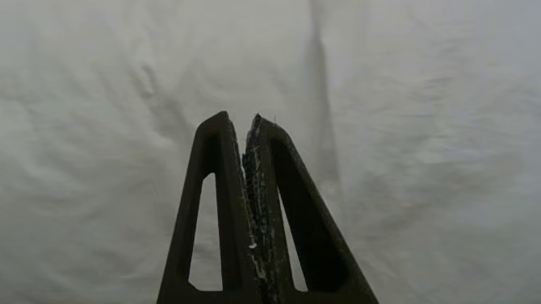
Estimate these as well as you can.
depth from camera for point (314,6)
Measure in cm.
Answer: about 51.3 centimeters
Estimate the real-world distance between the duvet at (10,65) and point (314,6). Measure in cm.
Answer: about 29.7 centimeters
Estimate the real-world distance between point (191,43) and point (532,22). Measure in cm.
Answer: about 29.6 centimeters
